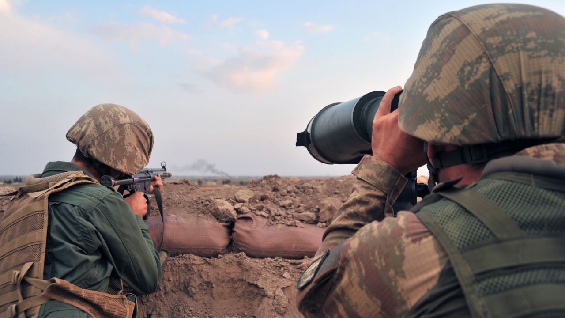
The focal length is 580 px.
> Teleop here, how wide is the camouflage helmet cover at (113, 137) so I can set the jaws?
about 0.22 metres
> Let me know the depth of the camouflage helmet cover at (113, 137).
about 2.10 metres
